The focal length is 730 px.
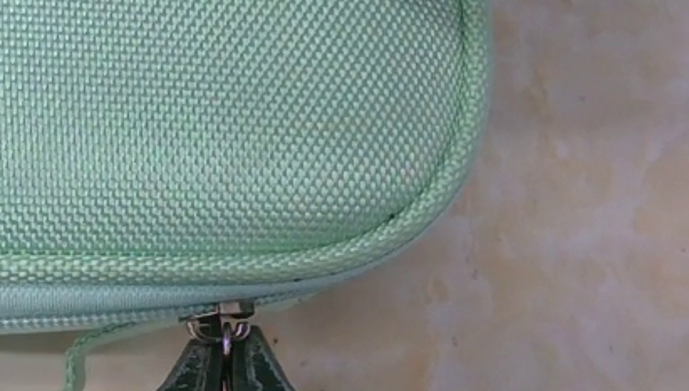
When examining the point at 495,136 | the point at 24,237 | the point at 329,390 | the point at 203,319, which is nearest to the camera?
the point at 24,237

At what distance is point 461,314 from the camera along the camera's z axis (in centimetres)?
23.0

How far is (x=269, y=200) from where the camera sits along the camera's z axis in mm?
122

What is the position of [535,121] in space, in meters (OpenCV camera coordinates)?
(0.061, -0.024, 0.249)

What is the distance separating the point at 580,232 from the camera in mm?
244

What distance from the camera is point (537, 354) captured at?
0.763 feet

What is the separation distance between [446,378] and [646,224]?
0.277 ft

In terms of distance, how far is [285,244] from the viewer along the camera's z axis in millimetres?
124

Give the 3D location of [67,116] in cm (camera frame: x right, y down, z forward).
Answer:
(-4.5, -1.3, 11.4)

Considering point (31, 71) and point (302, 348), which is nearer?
point (31, 71)

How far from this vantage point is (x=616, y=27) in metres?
0.263

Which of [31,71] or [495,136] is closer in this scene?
[31,71]

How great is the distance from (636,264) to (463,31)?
135mm

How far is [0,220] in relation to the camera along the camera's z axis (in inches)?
4.27

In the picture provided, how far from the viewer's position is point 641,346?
0.240 m

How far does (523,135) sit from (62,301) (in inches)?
6.87

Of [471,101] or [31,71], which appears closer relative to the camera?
[31,71]

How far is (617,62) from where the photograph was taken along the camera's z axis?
0.852ft

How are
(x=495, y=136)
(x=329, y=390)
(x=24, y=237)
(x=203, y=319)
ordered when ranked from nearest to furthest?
(x=24, y=237) < (x=203, y=319) < (x=329, y=390) < (x=495, y=136)

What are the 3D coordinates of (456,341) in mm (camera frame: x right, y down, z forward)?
(34, 45, 228)

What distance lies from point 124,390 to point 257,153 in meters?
0.115

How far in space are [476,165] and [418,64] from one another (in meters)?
0.110

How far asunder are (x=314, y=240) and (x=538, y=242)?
133 millimetres
